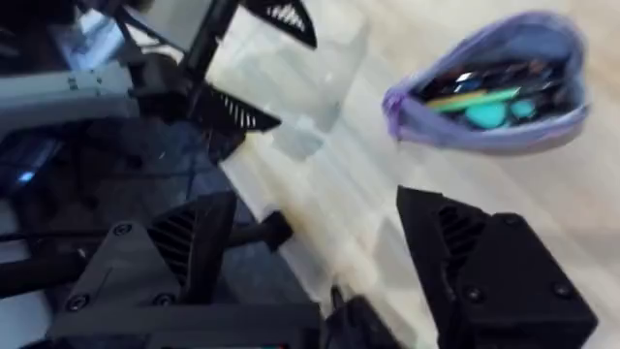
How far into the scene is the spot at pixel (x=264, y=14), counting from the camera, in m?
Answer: 0.380 m
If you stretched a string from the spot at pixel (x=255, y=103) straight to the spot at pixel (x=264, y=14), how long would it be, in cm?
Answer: 21.2 cm
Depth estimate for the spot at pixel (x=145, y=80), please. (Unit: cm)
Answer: 34.5 cm
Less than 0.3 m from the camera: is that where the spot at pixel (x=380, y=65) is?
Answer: no
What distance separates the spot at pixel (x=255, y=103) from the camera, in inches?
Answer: 22.8 in
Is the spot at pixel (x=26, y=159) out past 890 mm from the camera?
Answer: yes
